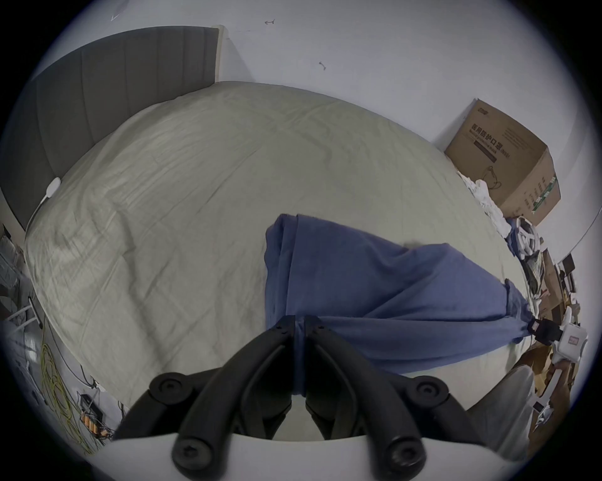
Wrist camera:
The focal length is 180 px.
Q: So how far away from us is the spot at pixel (322, 159) in this picture, in millimetres? A rough figure will do.
A: about 279 millimeters
Q: Does the spot at pixel (233, 126) fall at a range of less than 490 millimeters from the camera? Write 1 for yes and 0 for no.
A: 1
Q: Range to the spot at pixel (274, 149), in millimetres? A rough figure will do.
A: about 268 millimeters
Q: From where this photo was taken, how far away is the spot at pixel (306, 175), in millimetres? A rough figure will do.
A: about 243 millimeters
